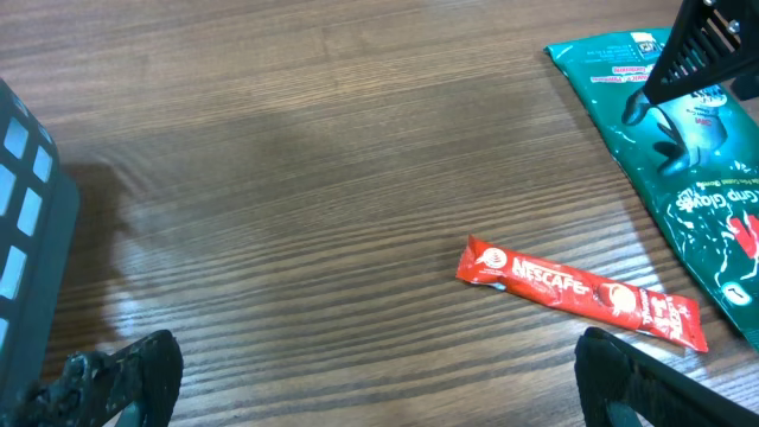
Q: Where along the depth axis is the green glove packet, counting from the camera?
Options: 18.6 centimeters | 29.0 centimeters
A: 29.0 centimeters
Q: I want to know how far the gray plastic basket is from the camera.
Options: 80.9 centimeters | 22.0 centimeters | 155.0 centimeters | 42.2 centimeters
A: 22.0 centimeters
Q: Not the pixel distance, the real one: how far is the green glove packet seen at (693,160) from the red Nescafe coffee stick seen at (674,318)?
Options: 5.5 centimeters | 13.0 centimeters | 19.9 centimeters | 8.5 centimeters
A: 13.0 centimeters
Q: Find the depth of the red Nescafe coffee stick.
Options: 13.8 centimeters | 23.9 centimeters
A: 23.9 centimeters
